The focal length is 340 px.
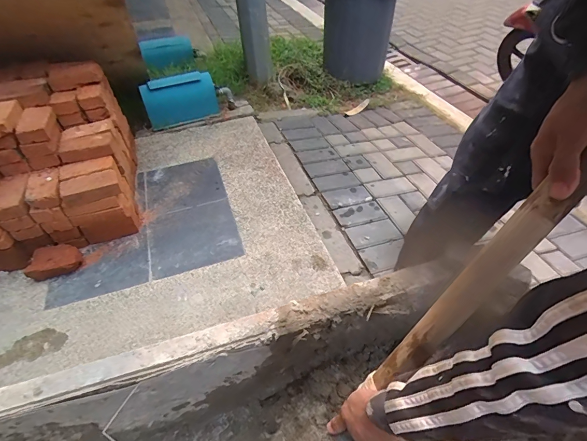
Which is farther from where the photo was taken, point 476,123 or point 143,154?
point 143,154

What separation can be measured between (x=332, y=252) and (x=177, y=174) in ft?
2.50

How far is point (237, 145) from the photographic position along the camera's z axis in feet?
5.34

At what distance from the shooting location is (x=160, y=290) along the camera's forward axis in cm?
102.9

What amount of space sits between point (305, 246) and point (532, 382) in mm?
925

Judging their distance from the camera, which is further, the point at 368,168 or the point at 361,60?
the point at 361,60

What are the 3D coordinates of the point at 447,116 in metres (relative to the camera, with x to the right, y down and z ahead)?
(0.857, -0.574, 1.903)

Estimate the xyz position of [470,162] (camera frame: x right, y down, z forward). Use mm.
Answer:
(295, -97, 570)

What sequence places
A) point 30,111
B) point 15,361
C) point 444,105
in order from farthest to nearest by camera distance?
point 444,105 → point 30,111 → point 15,361

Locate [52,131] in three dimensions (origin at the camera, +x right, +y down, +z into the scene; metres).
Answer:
(-0.769, -0.285, 1.091)

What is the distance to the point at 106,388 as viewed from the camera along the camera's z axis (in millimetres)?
527

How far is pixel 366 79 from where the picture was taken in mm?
2134

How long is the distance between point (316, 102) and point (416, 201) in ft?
3.16

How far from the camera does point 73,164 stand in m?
1.10

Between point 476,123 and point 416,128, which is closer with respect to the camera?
point 476,123

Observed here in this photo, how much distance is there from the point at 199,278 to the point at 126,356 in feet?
1.69

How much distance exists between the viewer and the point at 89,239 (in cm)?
115.7

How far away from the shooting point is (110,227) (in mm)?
1169

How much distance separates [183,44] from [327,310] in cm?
234.7

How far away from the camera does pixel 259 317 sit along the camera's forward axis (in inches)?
23.38

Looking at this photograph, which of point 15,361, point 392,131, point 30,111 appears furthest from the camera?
point 392,131

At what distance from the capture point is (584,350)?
7.92 inches

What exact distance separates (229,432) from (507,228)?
2.244ft
